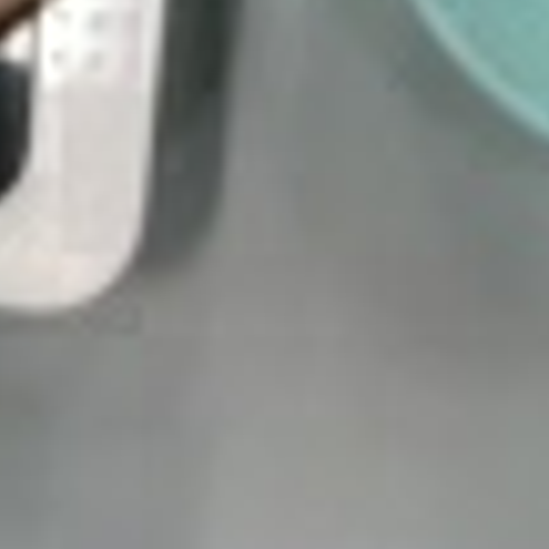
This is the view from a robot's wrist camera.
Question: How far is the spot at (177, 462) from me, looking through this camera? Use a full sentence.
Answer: From where the picture was taken, the spot at (177, 462) is about 0.298 m away.

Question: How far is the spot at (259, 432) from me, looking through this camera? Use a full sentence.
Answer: The spot at (259, 432) lies at roughly 0.295 m from the camera.

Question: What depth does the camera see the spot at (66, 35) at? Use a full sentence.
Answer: The depth of the spot at (66, 35) is 0.255 m.

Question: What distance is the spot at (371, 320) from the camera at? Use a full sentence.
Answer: The range from the camera to the spot at (371, 320) is 0.287 m.

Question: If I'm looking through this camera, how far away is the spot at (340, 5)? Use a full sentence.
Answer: The spot at (340, 5) has a depth from the camera of 0.277 m.

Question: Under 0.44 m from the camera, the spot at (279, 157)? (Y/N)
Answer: Y

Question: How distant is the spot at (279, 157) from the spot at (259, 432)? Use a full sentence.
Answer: A string stretched from the spot at (259, 432) to the spot at (279, 157) would measure 0.053 m.

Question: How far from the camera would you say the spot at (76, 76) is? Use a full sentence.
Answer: The spot at (76, 76) lies at roughly 0.256 m from the camera.

